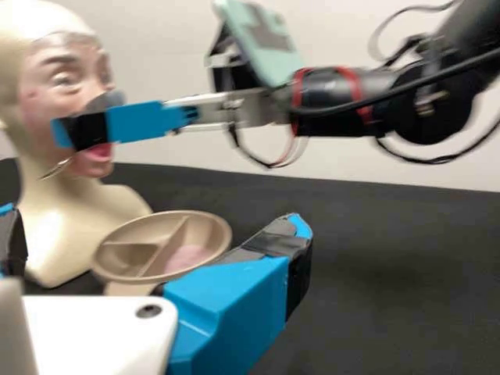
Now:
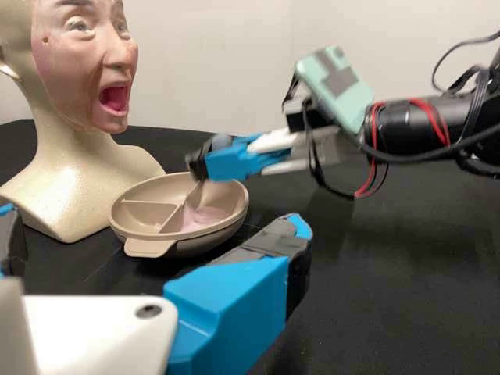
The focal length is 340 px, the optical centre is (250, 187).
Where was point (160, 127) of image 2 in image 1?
[147, 164]
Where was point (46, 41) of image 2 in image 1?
[33, 96]
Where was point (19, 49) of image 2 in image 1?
[7, 103]
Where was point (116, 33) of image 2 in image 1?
[100, 86]
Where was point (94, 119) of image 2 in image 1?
[78, 166]
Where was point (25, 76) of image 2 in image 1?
[12, 127]
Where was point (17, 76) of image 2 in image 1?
[5, 126]
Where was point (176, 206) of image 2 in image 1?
[159, 247]
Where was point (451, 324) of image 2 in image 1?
[425, 359]
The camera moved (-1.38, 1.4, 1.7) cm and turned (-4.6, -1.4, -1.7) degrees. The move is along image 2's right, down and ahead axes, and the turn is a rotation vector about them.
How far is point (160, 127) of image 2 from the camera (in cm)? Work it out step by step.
Match in image 1: (147, 164)
Lens distortion: small
With the camera's turn undone = (147, 164) rotated by (4.6, 1.4, 1.7) degrees = (156, 134)
Disparity in y = 134 − 127 = 7 px, too small to triangulate
Depth ≈ 86.0 cm
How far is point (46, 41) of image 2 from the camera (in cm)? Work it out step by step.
Match in image 1: (33, 96)
Lens distortion: small
With the camera's turn undone = (33, 96) rotated by (4.6, 1.4, 1.7) degrees = (42, 61)
Disparity in y = 61 − 41 = 20 px
Pixels from centre = 61 − 187 = -126 px
Depth = (focal length × move down − pixels from centre × move ahead) ÷ disparity = (340 × 1.4 − (-126) × 1.7) ÷ 20 = (476 − (-214.2)) ÷ 20 = 690.2 ÷ 20 = 34.5 cm
